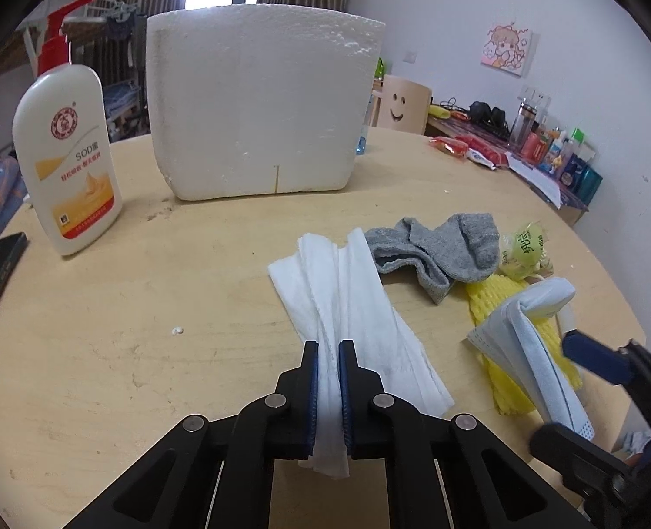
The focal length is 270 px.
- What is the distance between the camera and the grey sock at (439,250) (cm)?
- 16.0 centimetres.
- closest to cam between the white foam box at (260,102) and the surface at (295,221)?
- The white foam box at (260,102).
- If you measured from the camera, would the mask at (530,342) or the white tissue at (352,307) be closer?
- The mask.
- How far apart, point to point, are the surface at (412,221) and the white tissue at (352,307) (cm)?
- 10.1 centimetres.
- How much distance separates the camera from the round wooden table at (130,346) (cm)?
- 11.0 centimetres.
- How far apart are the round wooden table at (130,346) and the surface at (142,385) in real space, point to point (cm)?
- 2.5 centimetres.
